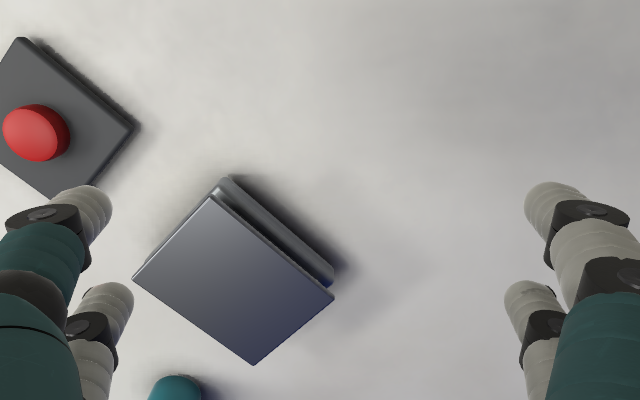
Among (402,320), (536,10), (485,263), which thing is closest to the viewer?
(536,10)

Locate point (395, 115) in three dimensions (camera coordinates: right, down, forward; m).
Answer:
(0.073, -0.082, 0.384)

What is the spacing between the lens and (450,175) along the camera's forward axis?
407 millimetres

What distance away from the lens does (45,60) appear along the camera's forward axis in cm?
35.1

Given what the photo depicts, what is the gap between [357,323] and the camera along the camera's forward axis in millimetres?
481

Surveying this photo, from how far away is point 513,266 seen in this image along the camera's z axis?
44.9cm

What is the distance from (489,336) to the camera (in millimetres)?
487

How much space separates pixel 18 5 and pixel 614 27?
52.8 centimetres

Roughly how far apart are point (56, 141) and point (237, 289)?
8.44 inches

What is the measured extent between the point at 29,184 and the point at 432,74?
0.409 m

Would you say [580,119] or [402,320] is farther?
[402,320]

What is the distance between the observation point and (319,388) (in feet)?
1.715

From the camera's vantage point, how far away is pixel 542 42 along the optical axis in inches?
14.09

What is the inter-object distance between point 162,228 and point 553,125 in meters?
0.416

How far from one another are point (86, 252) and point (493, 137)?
1.234 ft

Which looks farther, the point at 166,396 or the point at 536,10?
the point at 166,396

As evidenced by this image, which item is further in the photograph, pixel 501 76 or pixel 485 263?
pixel 485 263

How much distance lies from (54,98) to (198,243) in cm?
18.6

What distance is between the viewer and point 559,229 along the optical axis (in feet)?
0.334

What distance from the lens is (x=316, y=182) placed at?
0.411 metres

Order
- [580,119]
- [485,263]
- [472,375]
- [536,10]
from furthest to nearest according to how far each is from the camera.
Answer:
[472,375], [485,263], [580,119], [536,10]

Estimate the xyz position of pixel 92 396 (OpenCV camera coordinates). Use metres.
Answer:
(-0.056, 0.048, 0.098)

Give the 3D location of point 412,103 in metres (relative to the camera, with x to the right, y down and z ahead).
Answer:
(0.089, -0.092, 0.380)
